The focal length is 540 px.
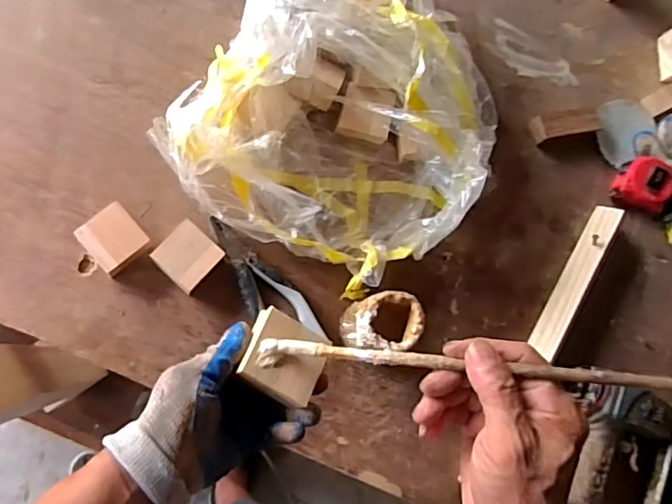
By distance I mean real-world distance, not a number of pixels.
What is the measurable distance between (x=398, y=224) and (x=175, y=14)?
380 mm

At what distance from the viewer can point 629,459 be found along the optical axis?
0.664 metres

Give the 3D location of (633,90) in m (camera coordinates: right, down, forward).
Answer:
(0.383, -0.212, 0.807)

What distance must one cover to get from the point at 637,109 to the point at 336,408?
22.01 inches

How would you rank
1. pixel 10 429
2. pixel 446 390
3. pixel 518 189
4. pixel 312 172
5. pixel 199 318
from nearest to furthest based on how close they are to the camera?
1. pixel 446 390
2. pixel 199 318
3. pixel 312 172
4. pixel 518 189
5. pixel 10 429

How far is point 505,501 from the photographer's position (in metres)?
0.343

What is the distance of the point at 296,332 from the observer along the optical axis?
440 millimetres

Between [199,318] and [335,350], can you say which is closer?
[335,350]

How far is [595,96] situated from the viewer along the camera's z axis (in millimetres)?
794

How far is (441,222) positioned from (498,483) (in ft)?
1.053

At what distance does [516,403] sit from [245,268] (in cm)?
33.5

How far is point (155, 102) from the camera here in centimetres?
63.5

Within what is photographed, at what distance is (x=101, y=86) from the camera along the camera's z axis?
2.016ft

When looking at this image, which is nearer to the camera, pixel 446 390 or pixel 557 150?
pixel 446 390

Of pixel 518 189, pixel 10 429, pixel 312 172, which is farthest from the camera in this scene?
pixel 10 429

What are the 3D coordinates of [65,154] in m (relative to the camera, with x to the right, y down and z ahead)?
(-0.317, -0.114, 0.586)

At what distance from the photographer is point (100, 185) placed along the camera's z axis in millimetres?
594

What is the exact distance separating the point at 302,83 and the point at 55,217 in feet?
1.050

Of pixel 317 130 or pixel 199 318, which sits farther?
pixel 317 130

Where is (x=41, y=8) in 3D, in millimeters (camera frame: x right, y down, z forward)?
(-360, -297, 613)

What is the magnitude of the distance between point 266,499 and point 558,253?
32.86 inches

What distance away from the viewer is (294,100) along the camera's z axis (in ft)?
2.097

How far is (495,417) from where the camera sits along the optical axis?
358 millimetres
